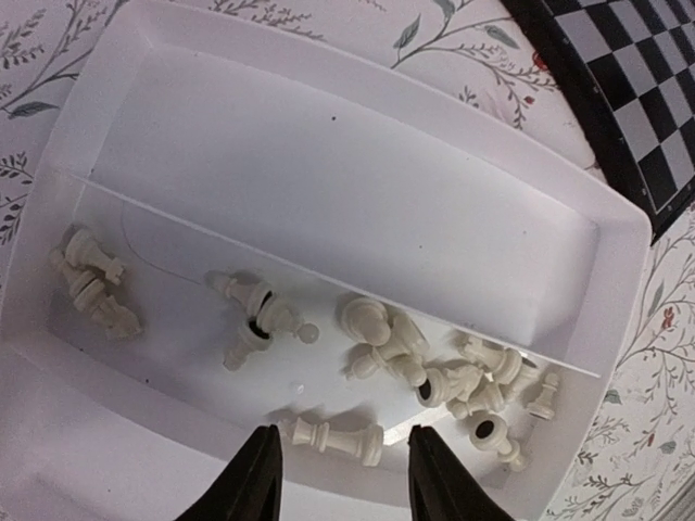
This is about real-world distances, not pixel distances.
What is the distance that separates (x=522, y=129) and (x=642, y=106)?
0.300 ft

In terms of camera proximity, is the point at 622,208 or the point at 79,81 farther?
the point at 622,208

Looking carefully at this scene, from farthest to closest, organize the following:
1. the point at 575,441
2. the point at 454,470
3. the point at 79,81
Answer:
1. the point at 575,441
2. the point at 79,81
3. the point at 454,470

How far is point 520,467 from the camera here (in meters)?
0.160

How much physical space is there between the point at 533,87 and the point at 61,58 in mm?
264

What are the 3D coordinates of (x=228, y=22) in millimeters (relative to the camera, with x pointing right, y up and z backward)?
(-45, 91, -121)

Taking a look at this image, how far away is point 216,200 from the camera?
0.499 ft

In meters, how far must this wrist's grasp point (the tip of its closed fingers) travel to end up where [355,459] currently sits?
0.075

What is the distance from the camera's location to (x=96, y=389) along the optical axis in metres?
0.125

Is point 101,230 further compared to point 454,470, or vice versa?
point 101,230

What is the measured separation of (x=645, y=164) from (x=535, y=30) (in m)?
0.099

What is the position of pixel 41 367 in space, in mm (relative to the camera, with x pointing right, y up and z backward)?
(-127, -47, -114)

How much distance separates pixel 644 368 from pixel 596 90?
6.88 inches

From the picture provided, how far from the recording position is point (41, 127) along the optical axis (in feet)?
0.473

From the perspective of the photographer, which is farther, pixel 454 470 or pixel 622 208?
pixel 622 208

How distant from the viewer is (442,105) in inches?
5.28

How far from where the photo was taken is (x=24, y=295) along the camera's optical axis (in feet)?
0.395

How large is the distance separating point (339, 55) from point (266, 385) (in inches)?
5.45

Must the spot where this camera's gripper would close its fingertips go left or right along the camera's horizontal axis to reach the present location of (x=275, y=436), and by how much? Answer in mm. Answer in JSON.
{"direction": "left", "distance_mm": 19}

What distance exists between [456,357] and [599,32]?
21.0 cm

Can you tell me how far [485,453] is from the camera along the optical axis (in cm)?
16.7

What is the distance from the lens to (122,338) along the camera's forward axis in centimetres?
14.6

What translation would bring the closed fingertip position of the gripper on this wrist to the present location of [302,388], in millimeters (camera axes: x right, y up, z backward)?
(-19, -7, -62)

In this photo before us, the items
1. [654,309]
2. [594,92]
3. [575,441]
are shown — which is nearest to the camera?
[575,441]

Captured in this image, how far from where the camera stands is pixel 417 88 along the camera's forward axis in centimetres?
12.8

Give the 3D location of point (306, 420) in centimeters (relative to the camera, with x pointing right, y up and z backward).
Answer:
(-1.7, -7.5, -15.6)

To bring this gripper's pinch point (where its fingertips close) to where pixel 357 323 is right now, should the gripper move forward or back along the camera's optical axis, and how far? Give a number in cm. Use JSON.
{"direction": "forward", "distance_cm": 5.5}
